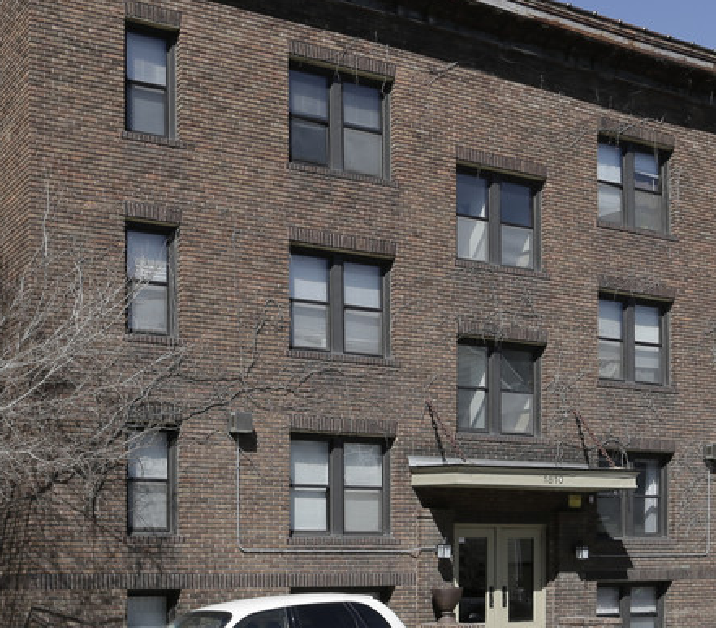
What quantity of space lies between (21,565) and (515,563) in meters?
8.70

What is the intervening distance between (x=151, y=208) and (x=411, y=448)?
581 cm

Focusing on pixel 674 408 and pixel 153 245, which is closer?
pixel 153 245

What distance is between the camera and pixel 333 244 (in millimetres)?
22831

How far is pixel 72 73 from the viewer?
20.8 meters

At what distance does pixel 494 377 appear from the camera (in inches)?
972

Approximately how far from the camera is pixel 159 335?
69.8 ft

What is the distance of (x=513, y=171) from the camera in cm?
2504

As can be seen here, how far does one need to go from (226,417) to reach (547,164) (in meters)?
7.81

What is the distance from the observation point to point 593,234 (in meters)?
26.1

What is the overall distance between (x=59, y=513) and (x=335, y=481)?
4.57 metres

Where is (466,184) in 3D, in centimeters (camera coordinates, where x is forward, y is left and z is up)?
(2484, -187, 224)

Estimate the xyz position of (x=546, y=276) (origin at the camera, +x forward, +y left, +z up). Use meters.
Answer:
(25.32, -3.31, 0.66)

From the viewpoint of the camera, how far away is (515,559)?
24971mm

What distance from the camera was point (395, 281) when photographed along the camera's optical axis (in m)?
23.5

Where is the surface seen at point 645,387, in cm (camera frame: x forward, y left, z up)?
(2648, -527, -134)

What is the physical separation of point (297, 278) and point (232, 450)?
9.73 feet

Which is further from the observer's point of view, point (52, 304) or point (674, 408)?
point (674, 408)

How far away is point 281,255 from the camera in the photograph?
73.3 feet

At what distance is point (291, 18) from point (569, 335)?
7448 mm
